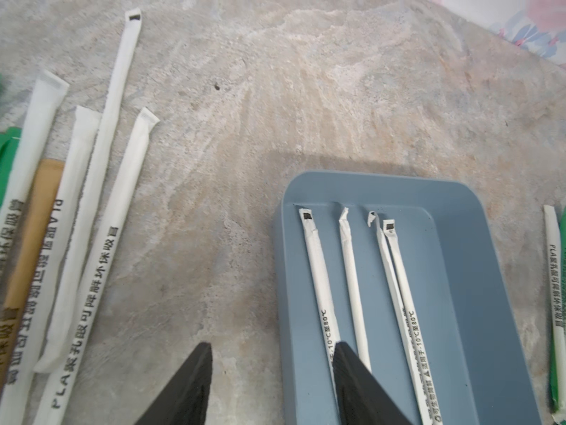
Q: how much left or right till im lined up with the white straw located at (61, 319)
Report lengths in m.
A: 0.118 m left
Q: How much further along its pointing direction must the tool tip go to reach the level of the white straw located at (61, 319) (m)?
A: approx. 0.031 m
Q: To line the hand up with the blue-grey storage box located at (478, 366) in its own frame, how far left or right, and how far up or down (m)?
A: 0.166 m right / 0.103 m down
